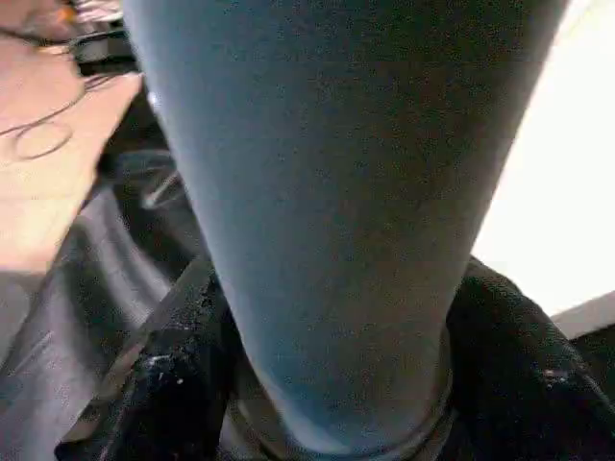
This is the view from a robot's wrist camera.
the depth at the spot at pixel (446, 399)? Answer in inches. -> 3.1 in
